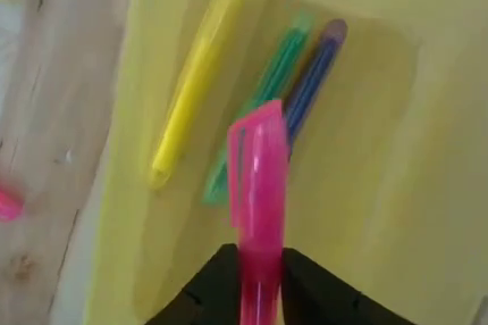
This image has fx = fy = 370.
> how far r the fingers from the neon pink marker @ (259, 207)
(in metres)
0.021 m
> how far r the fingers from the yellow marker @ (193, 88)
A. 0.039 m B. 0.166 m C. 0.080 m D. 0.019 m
C. 0.080 m
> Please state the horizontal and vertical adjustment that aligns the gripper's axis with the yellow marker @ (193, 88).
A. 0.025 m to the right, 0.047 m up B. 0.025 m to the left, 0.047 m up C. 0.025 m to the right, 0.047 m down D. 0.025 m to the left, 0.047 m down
B. 0.025 m to the left, 0.047 m up
